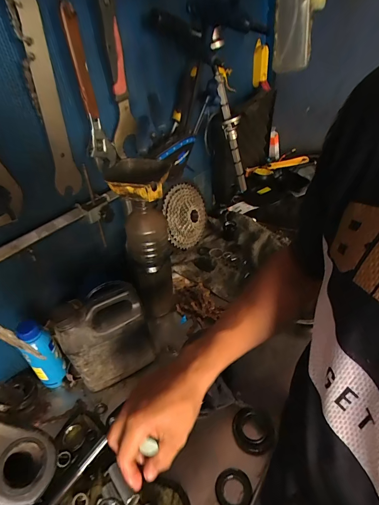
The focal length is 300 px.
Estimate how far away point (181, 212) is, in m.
0.758
